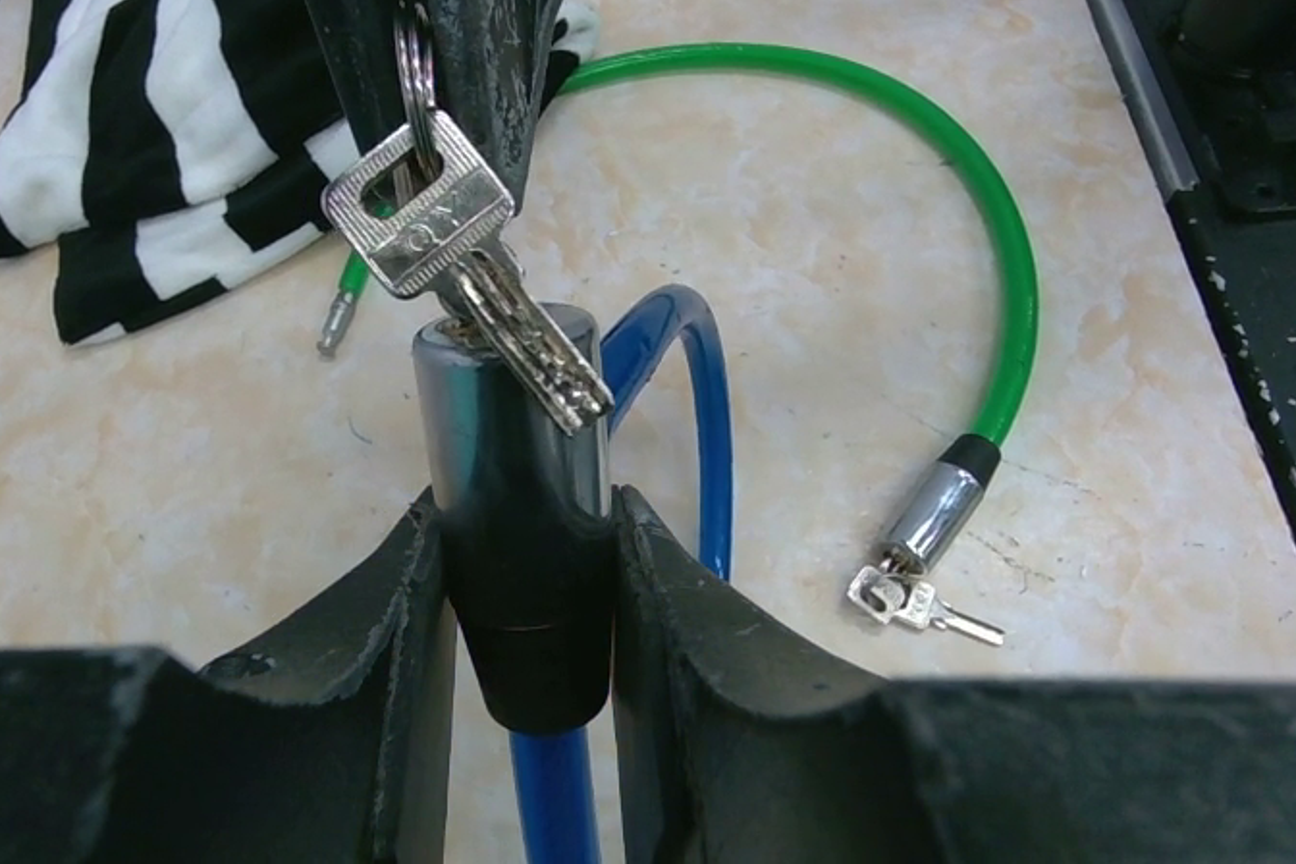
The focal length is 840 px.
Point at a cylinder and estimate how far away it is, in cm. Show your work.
Location: (519, 477)
Edges: (440, 534), (608, 510)
Apparent size = √((608 − 440)² + (534 − 510)²) = 170 px
Physical size ≈ 2.3 cm
Distance = focal length × physical size / apparent size = 840 × 2.3 / 170 = 11.4 cm
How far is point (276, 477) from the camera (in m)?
0.378
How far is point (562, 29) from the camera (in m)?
0.442
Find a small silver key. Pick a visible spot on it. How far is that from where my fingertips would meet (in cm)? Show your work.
Where the fingertips would meet: pixel (536, 509), depth ≈ 14.9 cm
Small silver key: pixel (893, 598), depth ≈ 30.4 cm
Ahead = object depth − fingertip depth = 30.4 − 14.9 = 15.5 cm
Right of the fingertips ≈ 13.1 cm
Down from the fingertips ≈ 5.3 cm
Distance = √(ahead² + right² + down²) = √(15.5² + 13.1² + 5.3²) = 21.0 cm
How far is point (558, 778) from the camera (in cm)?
12.2
